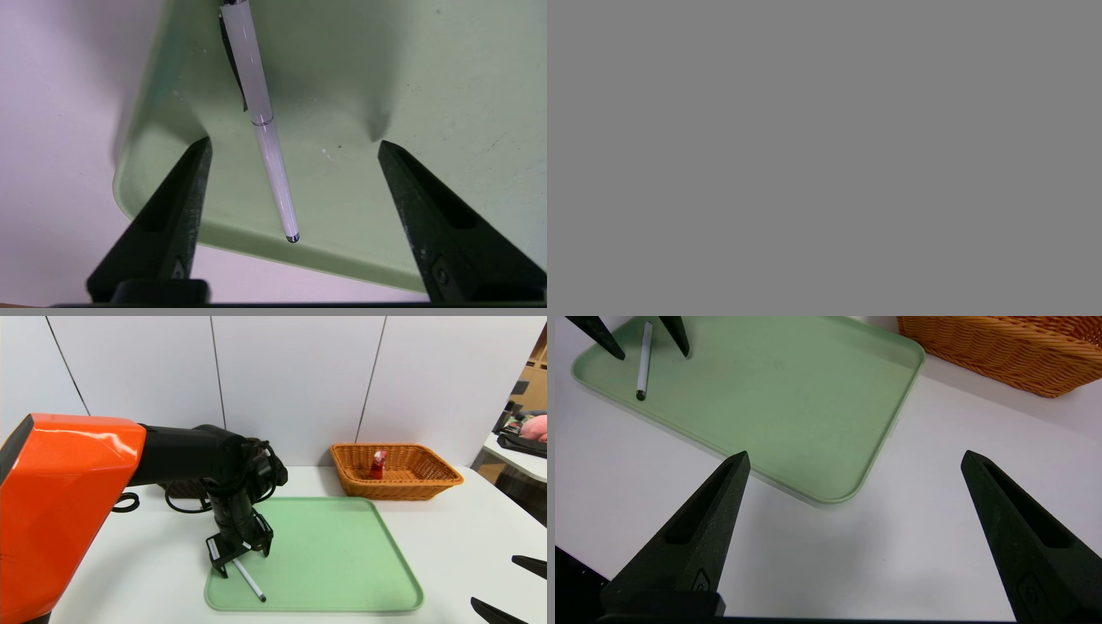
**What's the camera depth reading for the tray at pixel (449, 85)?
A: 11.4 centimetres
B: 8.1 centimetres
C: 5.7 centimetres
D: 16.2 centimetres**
A: 11.4 centimetres

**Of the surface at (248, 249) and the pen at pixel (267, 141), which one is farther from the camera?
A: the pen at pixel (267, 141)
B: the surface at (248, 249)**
B: the surface at (248, 249)

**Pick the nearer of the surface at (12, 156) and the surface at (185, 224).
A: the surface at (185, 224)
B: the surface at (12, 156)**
A: the surface at (185, 224)

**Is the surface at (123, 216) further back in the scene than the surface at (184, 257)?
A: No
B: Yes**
B: Yes

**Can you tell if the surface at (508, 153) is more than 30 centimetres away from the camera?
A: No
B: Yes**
A: No

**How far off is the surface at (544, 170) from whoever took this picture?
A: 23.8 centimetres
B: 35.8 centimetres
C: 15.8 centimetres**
C: 15.8 centimetres

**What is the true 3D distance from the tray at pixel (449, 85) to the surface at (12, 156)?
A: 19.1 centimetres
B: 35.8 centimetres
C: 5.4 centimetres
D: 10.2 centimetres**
A: 19.1 centimetres

